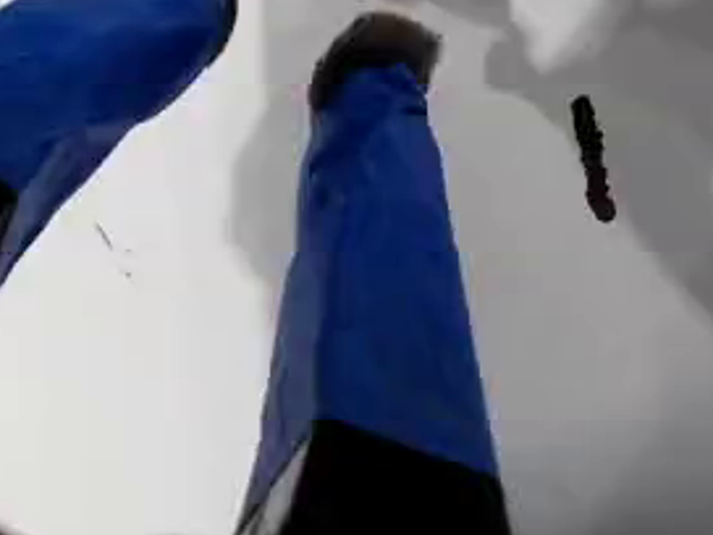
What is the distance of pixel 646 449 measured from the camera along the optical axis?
7.60 inches

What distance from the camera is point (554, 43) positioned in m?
0.186

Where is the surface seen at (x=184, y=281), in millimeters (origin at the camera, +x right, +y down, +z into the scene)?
(-30, 3, 227)

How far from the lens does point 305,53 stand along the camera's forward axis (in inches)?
8.08

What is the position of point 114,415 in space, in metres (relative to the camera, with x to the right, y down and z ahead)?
(-0.045, 0.027, 0.241)

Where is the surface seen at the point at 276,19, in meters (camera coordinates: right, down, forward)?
(-0.013, -0.040, 0.206)

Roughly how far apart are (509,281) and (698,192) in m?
0.032

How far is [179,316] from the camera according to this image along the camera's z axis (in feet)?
0.751

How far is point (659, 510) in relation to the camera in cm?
19.4

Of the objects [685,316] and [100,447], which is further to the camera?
[100,447]

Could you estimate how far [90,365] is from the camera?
0.242 meters

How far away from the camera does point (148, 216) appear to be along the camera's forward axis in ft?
0.747

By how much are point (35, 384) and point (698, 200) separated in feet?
0.436

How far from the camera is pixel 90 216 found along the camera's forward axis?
234 millimetres

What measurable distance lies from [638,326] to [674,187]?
0.021m

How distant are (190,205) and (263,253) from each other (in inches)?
0.65

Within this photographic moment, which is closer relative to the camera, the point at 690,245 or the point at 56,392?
the point at 690,245

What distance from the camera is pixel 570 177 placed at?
0.189 meters

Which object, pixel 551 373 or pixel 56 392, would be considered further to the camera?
pixel 56 392
